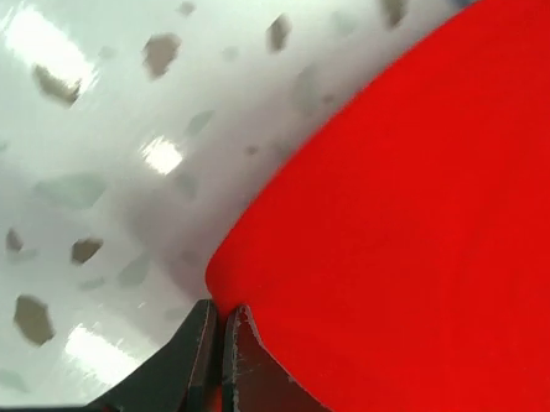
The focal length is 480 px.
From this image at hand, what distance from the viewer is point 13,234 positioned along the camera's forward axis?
17.3 cm

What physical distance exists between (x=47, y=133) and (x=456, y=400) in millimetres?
233

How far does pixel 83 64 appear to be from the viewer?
17.5cm

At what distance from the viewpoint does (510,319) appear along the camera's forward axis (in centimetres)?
25.5

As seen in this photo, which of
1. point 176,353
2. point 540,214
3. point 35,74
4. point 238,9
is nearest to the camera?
point 176,353

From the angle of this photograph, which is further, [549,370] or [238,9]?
[549,370]

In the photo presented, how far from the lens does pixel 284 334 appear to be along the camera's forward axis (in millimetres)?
213

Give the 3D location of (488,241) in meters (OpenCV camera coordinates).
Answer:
(0.106, 0.018, 0.244)

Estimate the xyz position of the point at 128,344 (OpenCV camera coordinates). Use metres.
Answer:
(-0.061, 0.058, 0.195)

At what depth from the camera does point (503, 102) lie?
0.766 ft

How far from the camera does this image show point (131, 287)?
193 mm

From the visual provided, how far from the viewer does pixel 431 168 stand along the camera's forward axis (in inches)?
8.93

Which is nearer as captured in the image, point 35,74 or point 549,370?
point 35,74

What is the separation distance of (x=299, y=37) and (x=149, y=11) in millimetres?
63

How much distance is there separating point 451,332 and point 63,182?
19.5 cm

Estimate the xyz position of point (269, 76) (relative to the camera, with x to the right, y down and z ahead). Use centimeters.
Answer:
(-0.3, -5.4, 20.5)

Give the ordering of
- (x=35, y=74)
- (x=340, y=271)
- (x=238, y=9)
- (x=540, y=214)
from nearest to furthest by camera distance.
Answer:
(x=35, y=74)
(x=238, y=9)
(x=340, y=271)
(x=540, y=214)

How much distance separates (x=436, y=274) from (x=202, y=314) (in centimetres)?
14.7

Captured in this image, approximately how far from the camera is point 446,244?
235 millimetres

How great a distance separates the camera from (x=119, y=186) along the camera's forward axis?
0.186 metres

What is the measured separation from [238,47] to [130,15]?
43 millimetres

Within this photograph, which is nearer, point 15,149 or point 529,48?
point 15,149

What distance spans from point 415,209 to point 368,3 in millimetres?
94
